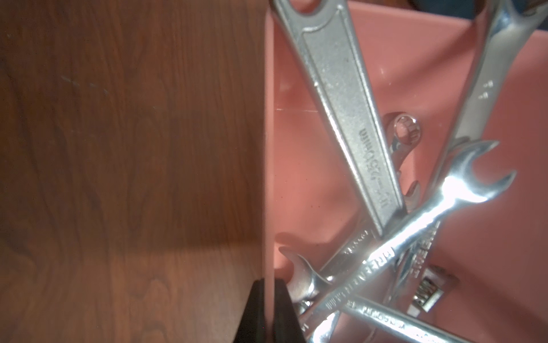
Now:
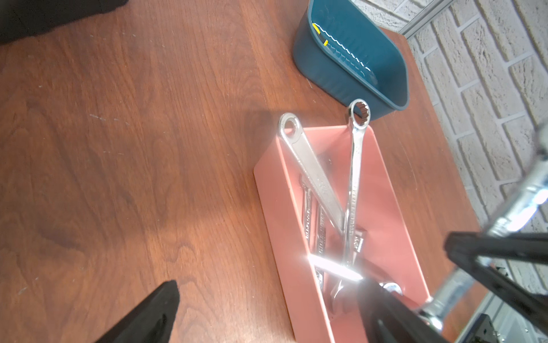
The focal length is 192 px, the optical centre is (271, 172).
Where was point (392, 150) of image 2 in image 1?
out of view
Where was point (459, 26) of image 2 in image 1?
out of view
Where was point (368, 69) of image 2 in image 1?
out of view
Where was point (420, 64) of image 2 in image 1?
out of view
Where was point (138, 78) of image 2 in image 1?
[129, 22]
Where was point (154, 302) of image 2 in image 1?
on the gripper
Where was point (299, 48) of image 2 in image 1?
out of view
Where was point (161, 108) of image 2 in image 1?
[154, 70]
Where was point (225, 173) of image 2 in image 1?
[234, 179]
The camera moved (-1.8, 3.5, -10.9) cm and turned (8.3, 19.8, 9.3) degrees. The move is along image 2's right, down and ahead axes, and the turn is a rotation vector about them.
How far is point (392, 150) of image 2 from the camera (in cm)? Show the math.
In image 1: out of view, so can't triangulate
Depth by eye ≈ 44.2 cm
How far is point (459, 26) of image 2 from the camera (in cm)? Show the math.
In image 1: out of view, so can't triangulate
Depth by eye ≈ 57.5 cm
